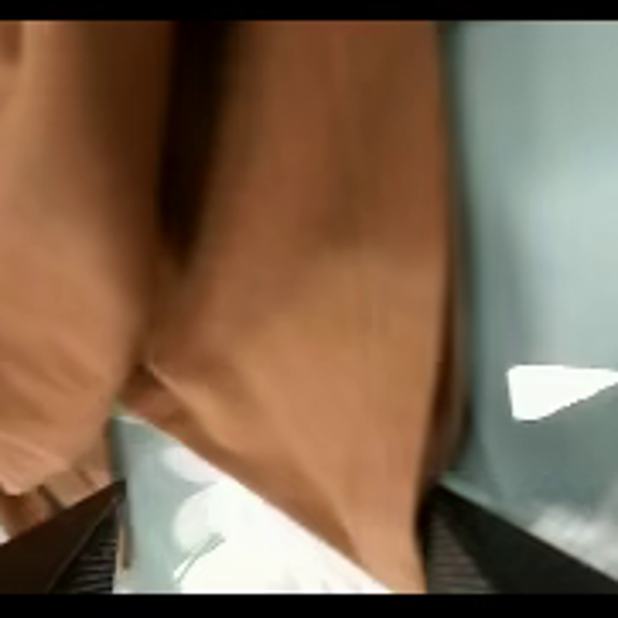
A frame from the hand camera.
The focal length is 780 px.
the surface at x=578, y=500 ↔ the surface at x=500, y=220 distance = 2.3 inches
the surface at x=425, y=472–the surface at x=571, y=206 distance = 2.8 inches
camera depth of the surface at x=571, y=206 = 4.7 inches
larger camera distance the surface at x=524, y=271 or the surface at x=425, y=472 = The surface at x=425, y=472
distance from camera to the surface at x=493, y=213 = 5.1 inches
